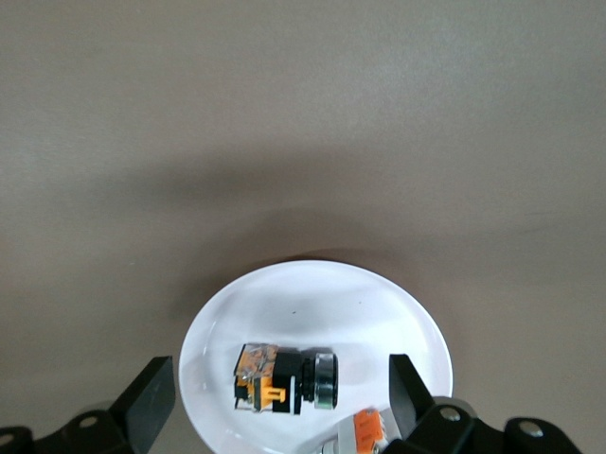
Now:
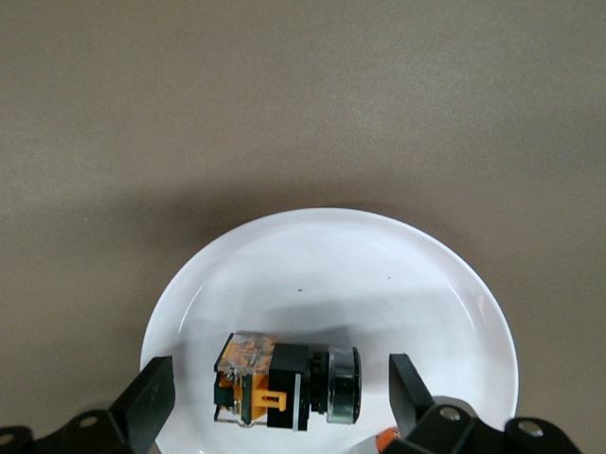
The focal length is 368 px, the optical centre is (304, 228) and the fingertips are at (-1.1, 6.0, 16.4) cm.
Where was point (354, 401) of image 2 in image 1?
[333, 393]
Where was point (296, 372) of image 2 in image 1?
[292, 375]
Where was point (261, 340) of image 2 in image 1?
[266, 350]
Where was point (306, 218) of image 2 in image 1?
[301, 264]
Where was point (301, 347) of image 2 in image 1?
[296, 355]
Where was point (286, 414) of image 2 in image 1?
[285, 403]
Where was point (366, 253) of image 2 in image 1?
[343, 287]
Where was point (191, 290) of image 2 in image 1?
[214, 315]
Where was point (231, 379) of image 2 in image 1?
[246, 381]
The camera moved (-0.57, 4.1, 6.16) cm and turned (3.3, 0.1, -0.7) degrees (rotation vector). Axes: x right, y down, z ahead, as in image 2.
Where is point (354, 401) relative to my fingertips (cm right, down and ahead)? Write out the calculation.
Match in image 1: (333, 393)
Lens distortion: small
With the camera's turn undone = (333, 393) rotated by (-3.3, -0.1, 0.7) degrees = (331, 419)
Disparity in x = 331 - 354 = -23 px
Pixels from centre = 331 - 304 = 27 px
Depth = (focal length * move right - pixels from centre * move ahead) / disparity = (368 * (-0.57) - 27 * 6.16) / (-23) = (-209.76 - 166.32) / (-23) = -376.08 / (-23) = 16.4 cm
Right of the camera = (x - centre x) * depth / focal length = (354 - 304) * 16.4 / 368 = 2.2 cm
Down from the camera = (y - centre y) * depth / focal length = (401 - 228) * 16.4 / 368 = 7.7 cm
Offset = (right, down, depth) - fingertips = (2.2, 7.7, 16.4) - (-1.1, 6.0, 16.4) = (3.3, 1.7, 0.0) cm
If I closed now, would that point be between the fingertips? maybe
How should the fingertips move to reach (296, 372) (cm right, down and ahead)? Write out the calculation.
Match in image 1: (292, 375)
Lens distortion: small
With the camera's turn undone = (292, 375) rotated by (-3.3, -0.1, 0.7) degrees = (289, 400)
Disparity in y = 400 - 372 = 28 px
Pixels from centre = 400 - 228 = 172 px
Depth = (focal length * move down - pixels from centre * move ahead) / disparity = (368 * 4.1 - 172 * 6.16) / 28 = (1508.8 - 1059.52) / 28 = 449.28 / 28 = 16.0 cm
Right of the camera = (x - centre x) * depth / focal length = (296 - 304) * 16.0 / 368 = -0.3 cm
Down from the camera = (y - centre y) * depth / focal length = (372 - 228) * 16.0 / 368 = 6.3 cm
Offset = (right, down, depth) - fingertips = (-0.3, 6.3, 16.0) - (-1.1, 6.0, 16.4) = (0.8, 0.3, -0.4) cm
If I closed now, would that point be between the fingertips? yes
